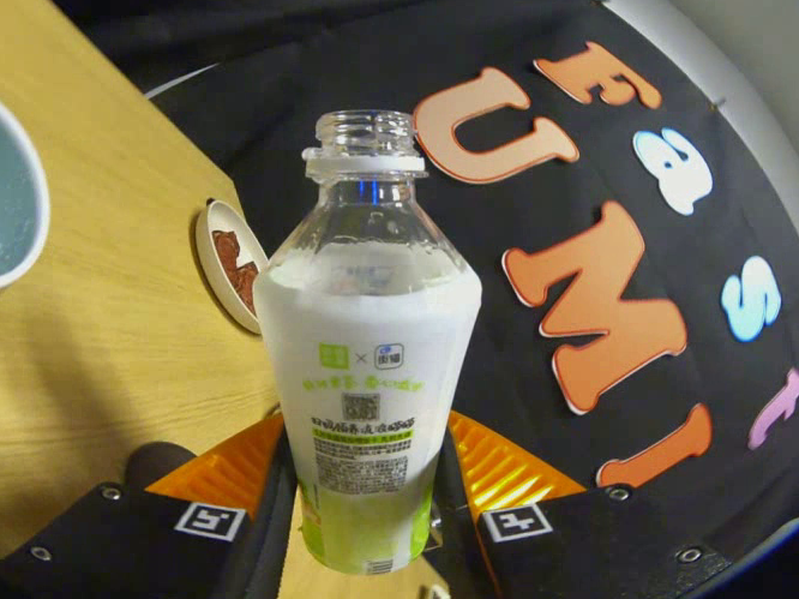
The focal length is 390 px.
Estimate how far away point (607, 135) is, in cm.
68.1
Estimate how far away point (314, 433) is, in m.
0.09
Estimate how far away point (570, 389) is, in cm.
52.0
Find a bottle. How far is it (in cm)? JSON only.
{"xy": [367, 288], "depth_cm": 8.0}
